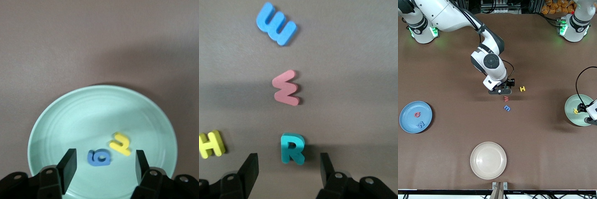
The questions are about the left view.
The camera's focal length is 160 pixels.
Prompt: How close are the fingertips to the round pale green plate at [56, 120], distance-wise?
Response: roughly 9.7 centimeters

